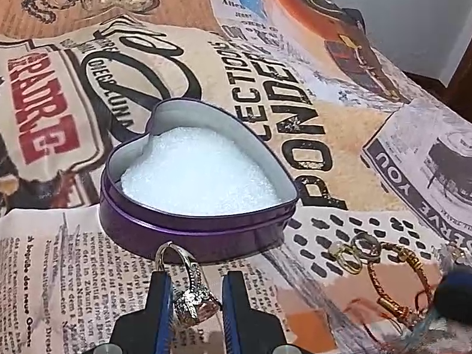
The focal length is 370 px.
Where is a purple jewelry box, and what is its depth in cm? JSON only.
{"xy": [139, 227], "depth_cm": 16.9}
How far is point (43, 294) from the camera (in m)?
0.16
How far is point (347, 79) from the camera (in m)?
0.48
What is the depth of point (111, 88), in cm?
25.5
